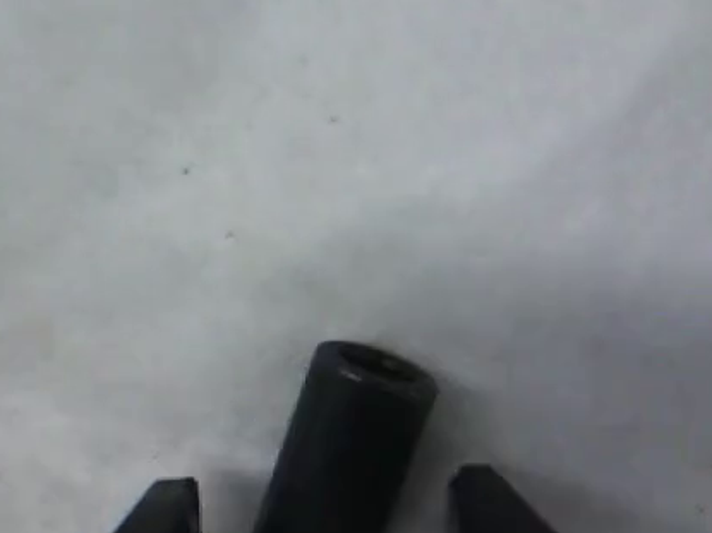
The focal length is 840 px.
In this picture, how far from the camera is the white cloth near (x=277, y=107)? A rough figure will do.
13 centimeters

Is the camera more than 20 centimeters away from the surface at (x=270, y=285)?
no

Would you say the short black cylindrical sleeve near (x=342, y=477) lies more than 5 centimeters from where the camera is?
yes

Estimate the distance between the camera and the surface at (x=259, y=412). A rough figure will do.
13 centimeters

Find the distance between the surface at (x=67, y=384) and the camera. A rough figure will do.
13 centimeters

